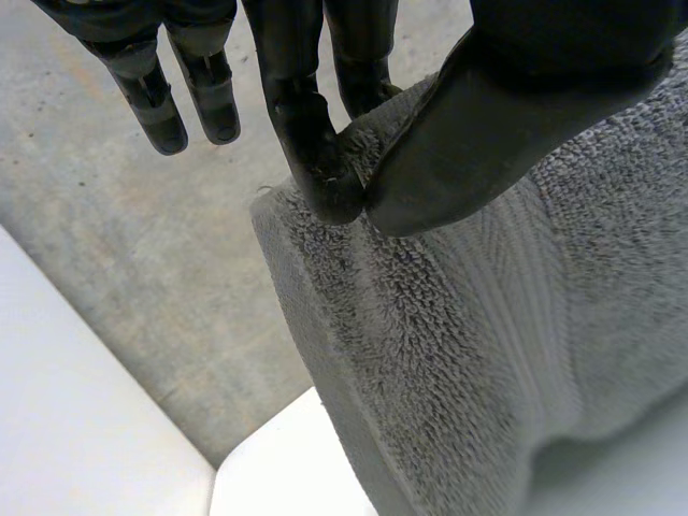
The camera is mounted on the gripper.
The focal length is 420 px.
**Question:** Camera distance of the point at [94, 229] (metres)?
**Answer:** 0.627 m

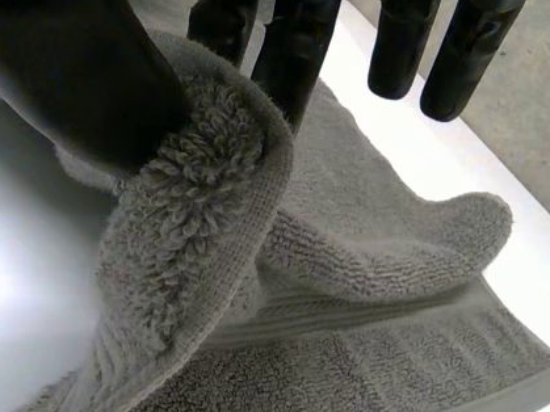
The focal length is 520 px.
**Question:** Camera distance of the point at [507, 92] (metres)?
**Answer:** 0.747 m

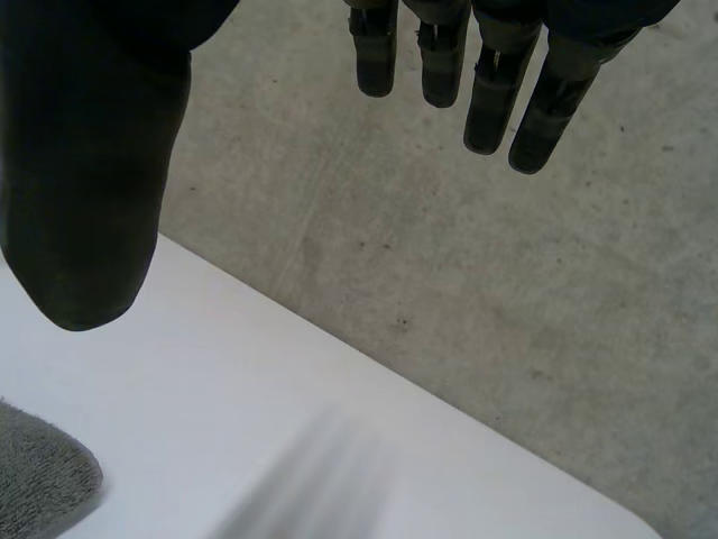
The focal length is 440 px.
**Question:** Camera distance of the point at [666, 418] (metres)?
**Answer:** 0.585 m

